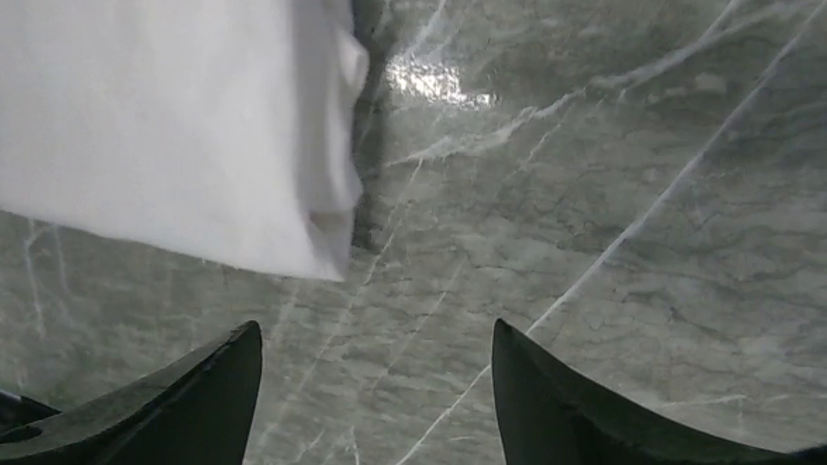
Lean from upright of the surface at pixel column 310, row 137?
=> 27°.
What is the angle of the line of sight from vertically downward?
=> 38°.
